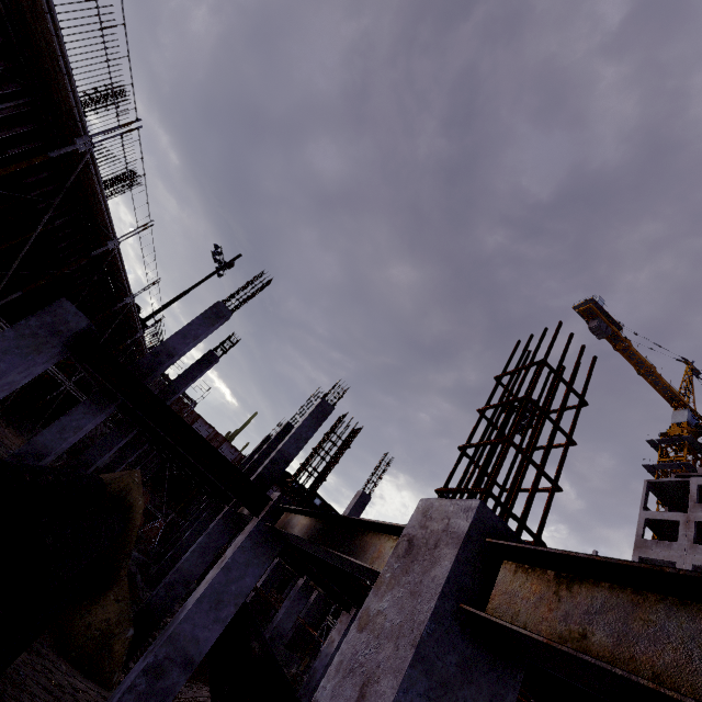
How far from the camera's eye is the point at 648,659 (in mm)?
1197

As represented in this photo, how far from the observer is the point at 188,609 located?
207 inches

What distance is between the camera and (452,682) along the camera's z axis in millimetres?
1620

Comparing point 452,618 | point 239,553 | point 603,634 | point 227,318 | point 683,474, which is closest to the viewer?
point 603,634

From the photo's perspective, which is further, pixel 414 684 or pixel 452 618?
pixel 452 618

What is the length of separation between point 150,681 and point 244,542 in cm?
195

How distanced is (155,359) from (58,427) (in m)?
2.89

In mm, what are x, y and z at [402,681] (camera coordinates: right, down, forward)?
(224, 1449, 1538)

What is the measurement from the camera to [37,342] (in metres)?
5.58

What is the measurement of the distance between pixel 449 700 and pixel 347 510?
1642 centimetres

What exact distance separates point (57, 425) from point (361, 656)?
35.5 ft

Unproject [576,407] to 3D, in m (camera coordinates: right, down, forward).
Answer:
(1.78, 0.45, 2.77)

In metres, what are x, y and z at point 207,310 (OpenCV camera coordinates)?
(-4.88, -1.37, 11.98)

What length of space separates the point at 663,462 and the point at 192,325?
209 ft

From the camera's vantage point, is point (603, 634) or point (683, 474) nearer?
point (603, 634)

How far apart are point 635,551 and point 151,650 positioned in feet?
142

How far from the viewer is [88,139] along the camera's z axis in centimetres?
832

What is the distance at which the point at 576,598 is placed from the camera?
1515mm

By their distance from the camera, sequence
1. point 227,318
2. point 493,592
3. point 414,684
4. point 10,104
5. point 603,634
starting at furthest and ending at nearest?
point 227,318, point 10,104, point 493,592, point 414,684, point 603,634

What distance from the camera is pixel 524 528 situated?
6.96 feet

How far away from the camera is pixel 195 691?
10.4 m

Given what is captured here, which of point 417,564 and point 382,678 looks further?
point 417,564

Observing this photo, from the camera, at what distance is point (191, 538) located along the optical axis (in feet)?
45.2
